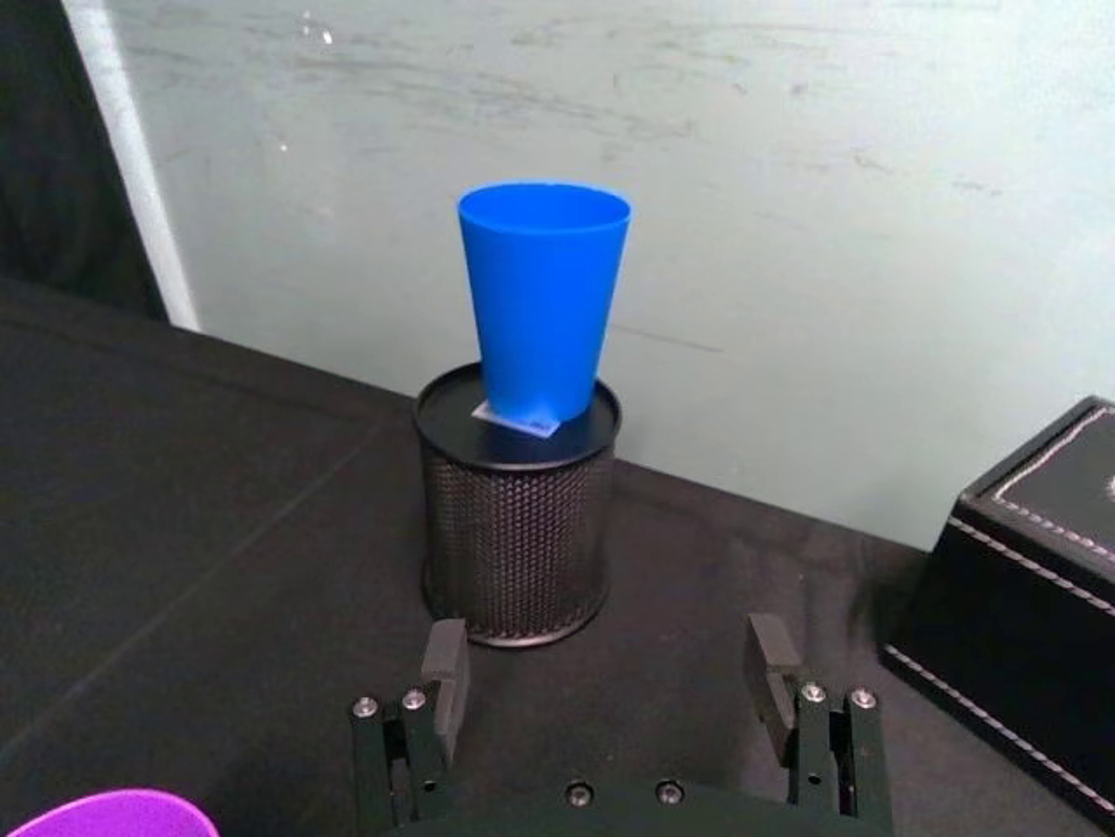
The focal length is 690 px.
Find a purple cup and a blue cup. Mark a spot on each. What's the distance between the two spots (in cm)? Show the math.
Purple cup: pixel (136, 811), depth ≈ 16.7 cm
Blue cup: pixel (544, 243), depth ≈ 22.1 cm
Difference across the image ≈ 18.2 cm
Depth difference = 22.1 - 16.7 = 5.4 cm
Distance = √(difference across the image² + depth difference²) = √(18.2² + 5.4²) = 19.0 cm
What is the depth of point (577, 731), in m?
0.264
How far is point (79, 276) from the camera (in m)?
0.812
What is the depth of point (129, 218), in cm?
86.8
